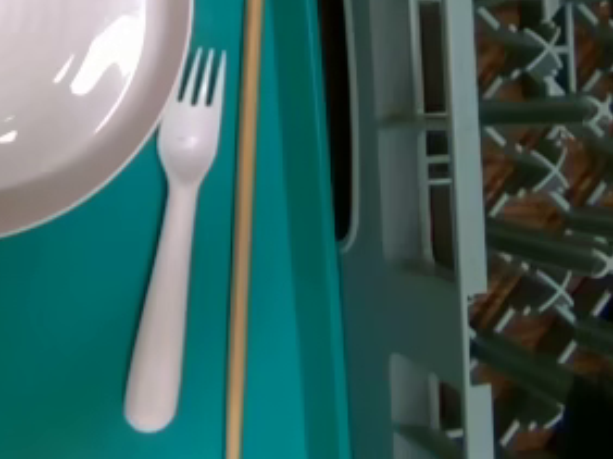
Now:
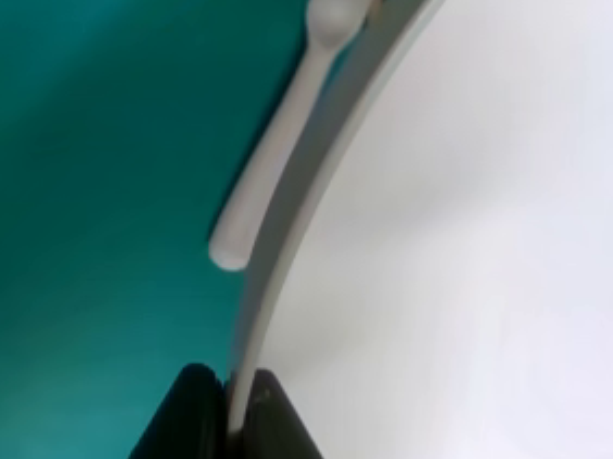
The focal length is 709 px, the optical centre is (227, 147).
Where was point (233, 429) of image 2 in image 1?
on the gripper
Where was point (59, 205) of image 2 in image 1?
out of view
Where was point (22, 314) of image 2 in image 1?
out of view
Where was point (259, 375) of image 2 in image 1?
on the gripper
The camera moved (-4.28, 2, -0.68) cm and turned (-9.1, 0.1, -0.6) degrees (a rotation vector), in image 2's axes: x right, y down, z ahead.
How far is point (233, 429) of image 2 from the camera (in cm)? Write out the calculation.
Same point in image 1: it moves with the camera, so can't triangulate
Estimated depth ~ 7.8 cm
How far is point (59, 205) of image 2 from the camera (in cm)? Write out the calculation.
Same point in image 1: out of view, so can't triangulate
Estimated depth ~ 29.7 cm
